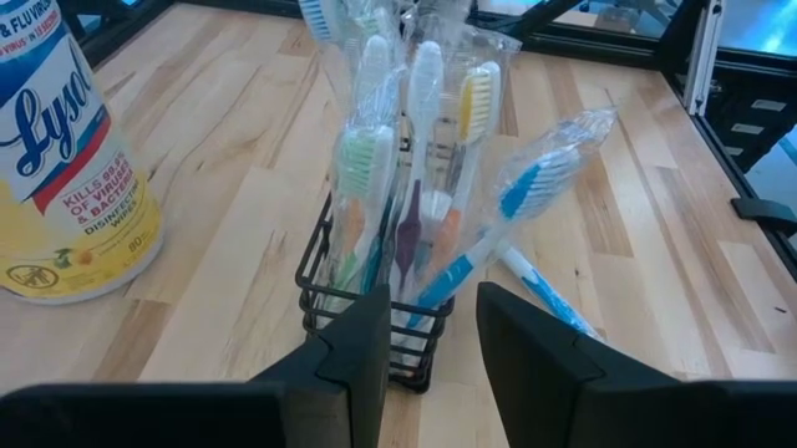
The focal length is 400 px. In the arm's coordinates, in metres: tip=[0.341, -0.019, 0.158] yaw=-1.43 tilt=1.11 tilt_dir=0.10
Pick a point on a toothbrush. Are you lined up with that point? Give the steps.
Toothbrush: pixel (427, 66)
Going straight down, the gripper lands: below the picture
Offset right in the picture ≈ -0.003 m
Offset up in the picture ≈ 0.084 m
Picture right, in the arm's axes = (cos(yaw), sin(yaw)) = (cos(-1.43), sin(-1.43)) = (0.140, -0.990)
Picture up, in the arm's axes = (-sin(yaw), cos(yaw)) = (0.990, 0.140)
Move = offset right × picture right + offset up × picture up = -0.003 × (0.140, -0.990) + 0.084 × (0.990, 0.140) = (0.083, 0.015) m
New position = tip + move = (0.341, -0.019) + (0.083, 0.015) = (0.424, -0.004) m
Distance to move = √(0.083² + 0.015²) = 0.084 m
Lined up (within 0.02 m)? 0.084 ≥ 0.02, so no
